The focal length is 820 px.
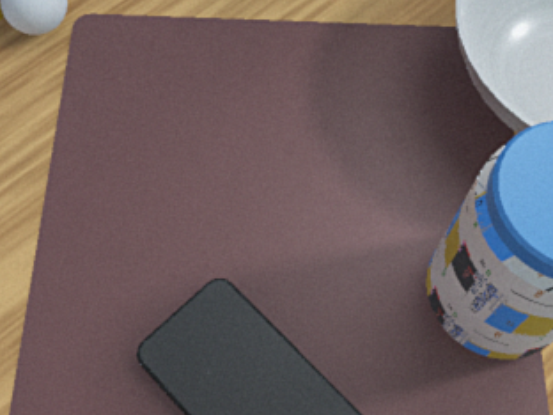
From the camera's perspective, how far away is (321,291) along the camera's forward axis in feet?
1.576

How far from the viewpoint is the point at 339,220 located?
49.9 cm

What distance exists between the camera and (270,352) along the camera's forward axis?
45.6 cm

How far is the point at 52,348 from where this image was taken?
1.509 ft

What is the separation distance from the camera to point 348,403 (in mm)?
447
